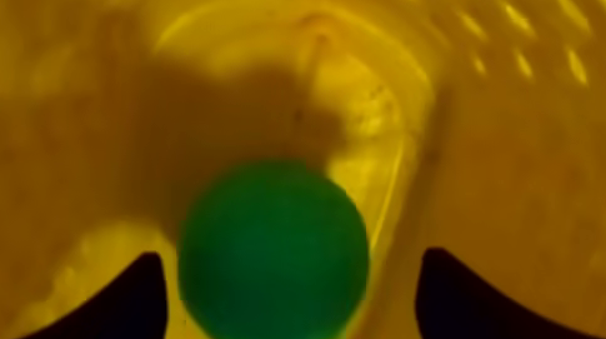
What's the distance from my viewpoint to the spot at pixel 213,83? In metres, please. approx. 0.175 m
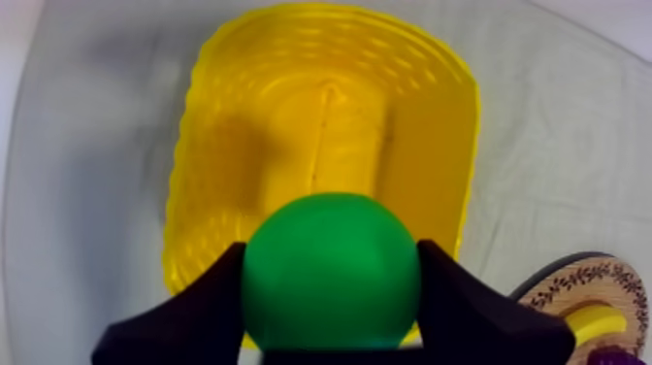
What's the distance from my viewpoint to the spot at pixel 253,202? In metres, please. approx. 0.329 m
